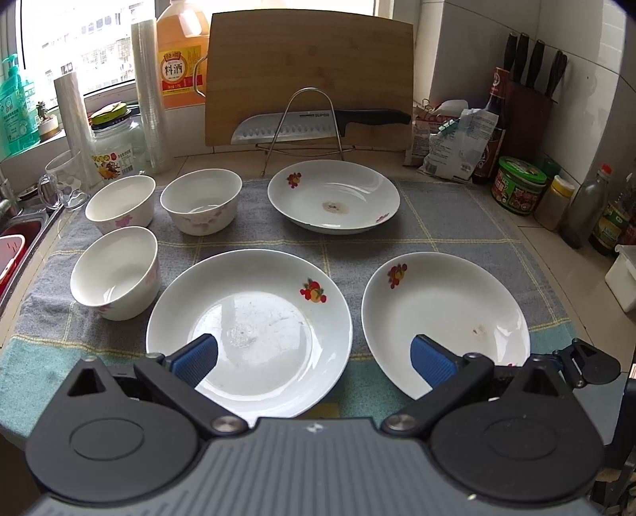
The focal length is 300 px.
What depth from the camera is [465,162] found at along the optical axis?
18.28 inches

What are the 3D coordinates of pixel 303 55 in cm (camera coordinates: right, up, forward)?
(-1.8, 33.9, 38.8)

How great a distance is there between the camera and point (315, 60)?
1.290 feet

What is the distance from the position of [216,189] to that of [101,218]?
0.570ft

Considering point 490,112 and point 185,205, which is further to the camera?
point 490,112

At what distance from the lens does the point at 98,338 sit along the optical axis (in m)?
0.240

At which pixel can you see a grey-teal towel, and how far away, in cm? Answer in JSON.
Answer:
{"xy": [457, 222], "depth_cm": 40.8}

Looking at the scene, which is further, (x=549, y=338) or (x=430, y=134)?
(x=430, y=134)

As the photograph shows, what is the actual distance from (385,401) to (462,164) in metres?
0.438

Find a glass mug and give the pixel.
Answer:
(66,183)

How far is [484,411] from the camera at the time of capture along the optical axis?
0.184ft

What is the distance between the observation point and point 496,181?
46.2cm

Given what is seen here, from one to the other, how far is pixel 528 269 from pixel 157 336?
460 mm

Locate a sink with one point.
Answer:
(31, 231)

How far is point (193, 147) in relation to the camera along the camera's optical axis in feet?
1.704

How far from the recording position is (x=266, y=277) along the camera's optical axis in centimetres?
29.6

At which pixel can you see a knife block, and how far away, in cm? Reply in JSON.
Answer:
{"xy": [529, 119], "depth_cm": 41.5}

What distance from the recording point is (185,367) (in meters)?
0.105

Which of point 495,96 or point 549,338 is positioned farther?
point 495,96

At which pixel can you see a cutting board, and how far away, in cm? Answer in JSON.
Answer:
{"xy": [310, 79], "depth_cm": 40.6}

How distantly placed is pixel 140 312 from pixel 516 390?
0.298m

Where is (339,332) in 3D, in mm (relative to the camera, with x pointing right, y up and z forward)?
(21, -55, 246)
